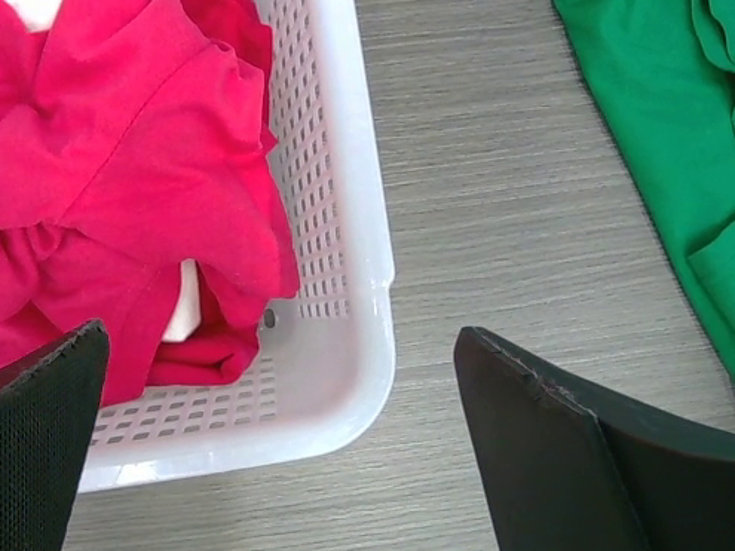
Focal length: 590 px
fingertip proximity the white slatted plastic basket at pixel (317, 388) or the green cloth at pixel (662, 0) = the white slatted plastic basket
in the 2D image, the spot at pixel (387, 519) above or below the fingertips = below
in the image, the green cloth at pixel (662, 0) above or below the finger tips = above
